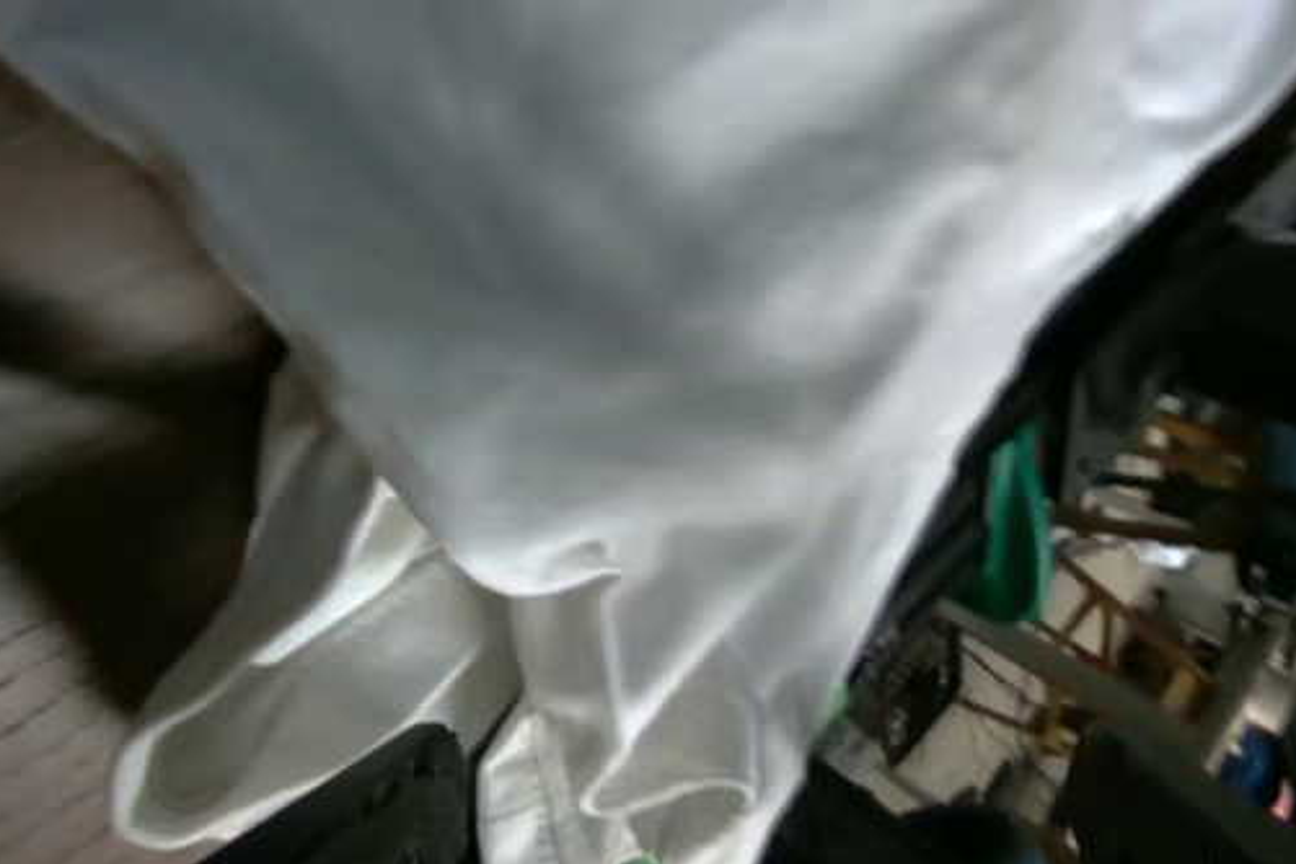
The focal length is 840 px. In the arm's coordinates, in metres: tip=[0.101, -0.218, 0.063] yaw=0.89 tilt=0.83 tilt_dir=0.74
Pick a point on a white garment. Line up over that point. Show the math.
White garment: pixel (653, 247)
Spot straight below the gripper: (575, 618)
Error right in the image ≈ 0.027 m
Error up in the image ≈ 0.043 m
Image right, in the arm's axes = (cos(yaw), sin(yaw)) = (cos(0.89), sin(0.89)) = (0.629, 0.777)
Image up, in the arm's axes = (-sin(yaw), cos(yaw)) = (-0.777, 0.629)
Move = error right × image right + error up × image up = 0.027 × (0.629, 0.777) + 0.043 × (-0.777, 0.629) = (-0.016, 0.048) m
New position = tip + move = (0.101, -0.218) + (-0.016, 0.048) = (0.085, -0.170) m
Distance to move = √((-0.016)² + 0.048²) = 0.051 m
Lined up to begin with (within 0.02 m)? 0.051 ≥ 0.02, so no
